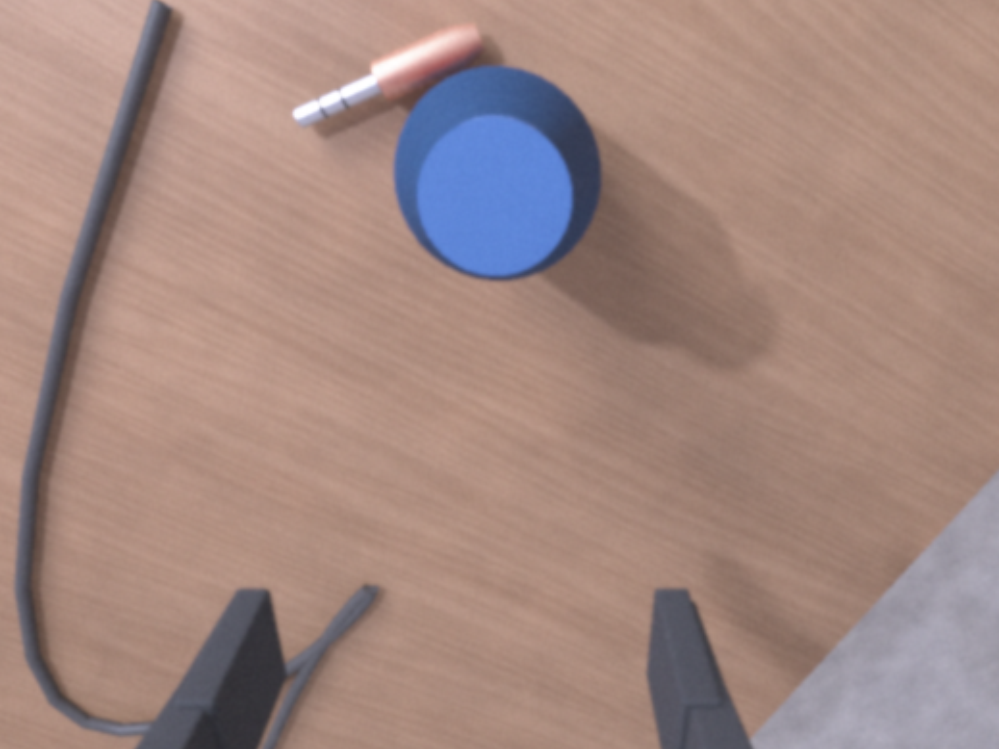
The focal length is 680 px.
Distance from the jaw tips to the plug along the approach axis?
Answer: 14.6cm
Tool tip moves 2.8cm along its heading. Still short of the bottle afterwards? Reply YES or NO.
Answer: YES
Give me the fingertip distance to the spot at (255, 520).
Answer: 20.5cm
